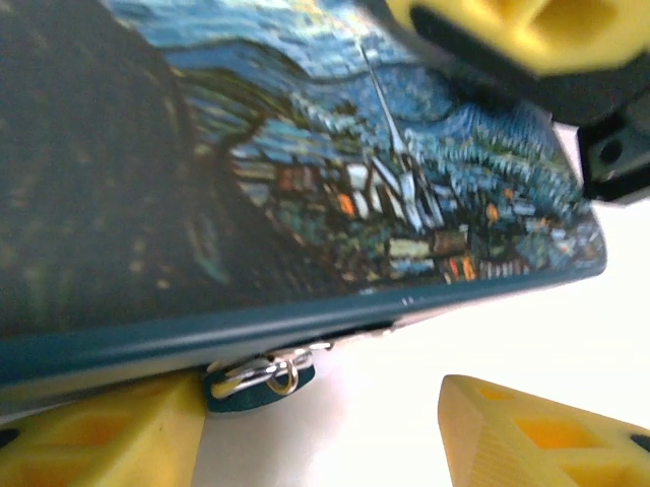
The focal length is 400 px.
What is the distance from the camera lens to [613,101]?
6.4 centimetres

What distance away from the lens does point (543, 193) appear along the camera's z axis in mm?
93

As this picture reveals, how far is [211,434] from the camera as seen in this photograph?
103mm

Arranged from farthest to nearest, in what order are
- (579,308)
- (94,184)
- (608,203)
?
(579,308), (608,203), (94,184)

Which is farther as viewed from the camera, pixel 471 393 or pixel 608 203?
pixel 608 203

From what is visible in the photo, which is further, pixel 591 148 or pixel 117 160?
pixel 591 148

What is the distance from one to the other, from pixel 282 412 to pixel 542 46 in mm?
107

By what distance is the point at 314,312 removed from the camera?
55mm

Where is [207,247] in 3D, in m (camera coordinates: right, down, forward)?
(-0.014, 0.000, 0.051)

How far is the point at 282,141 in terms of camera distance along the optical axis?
6.0 centimetres

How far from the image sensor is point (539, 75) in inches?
2.59

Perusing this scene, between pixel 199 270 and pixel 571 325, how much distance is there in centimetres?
25.3

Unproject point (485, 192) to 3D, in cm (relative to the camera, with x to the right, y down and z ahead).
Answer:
(3.4, -1.1, 8.1)

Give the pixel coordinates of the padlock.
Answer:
(266, 377)

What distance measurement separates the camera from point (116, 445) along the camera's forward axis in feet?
0.197

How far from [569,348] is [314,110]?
0.751 ft

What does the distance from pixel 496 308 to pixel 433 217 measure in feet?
0.491

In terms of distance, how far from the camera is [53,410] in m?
0.071
